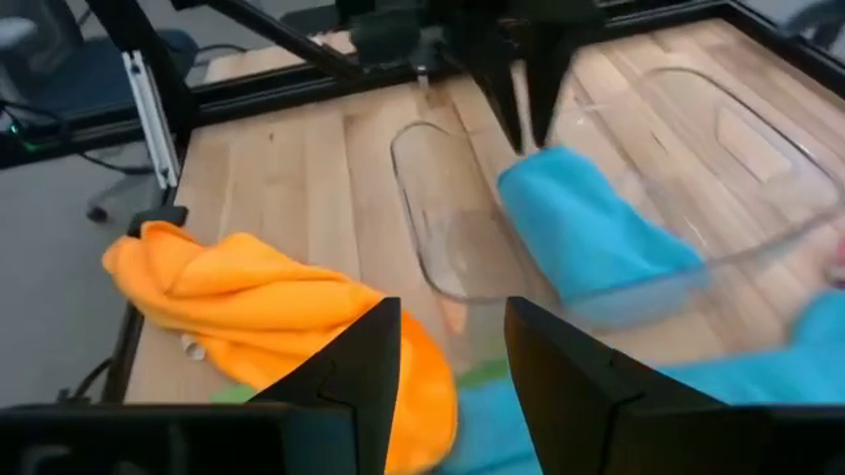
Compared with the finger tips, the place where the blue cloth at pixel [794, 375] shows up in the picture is lower.
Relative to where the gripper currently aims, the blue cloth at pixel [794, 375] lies 0.227 m right and 0.118 m down.
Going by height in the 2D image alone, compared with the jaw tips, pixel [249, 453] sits lower.
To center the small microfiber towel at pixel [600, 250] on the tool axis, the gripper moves 0.119 m right and 0.058 m down.
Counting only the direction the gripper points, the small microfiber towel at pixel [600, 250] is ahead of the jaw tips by 0.187 m.
